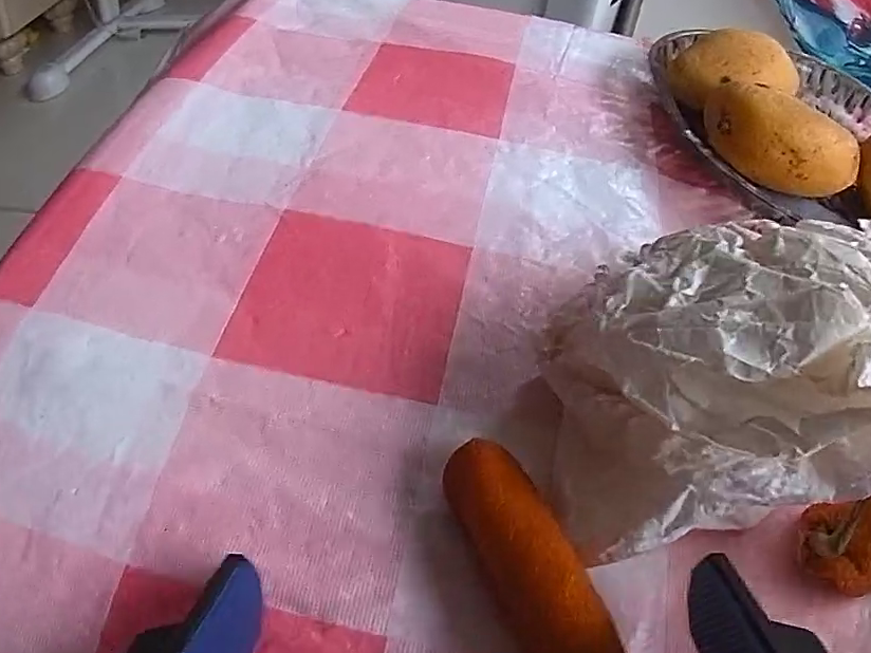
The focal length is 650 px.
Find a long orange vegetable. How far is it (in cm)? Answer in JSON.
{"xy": [538, 592], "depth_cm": 11.1}
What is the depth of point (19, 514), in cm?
11.5
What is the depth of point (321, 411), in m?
0.142
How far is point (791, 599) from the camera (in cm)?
13.1
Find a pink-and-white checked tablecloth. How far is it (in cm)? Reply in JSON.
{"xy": [327, 297], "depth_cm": 16.0}
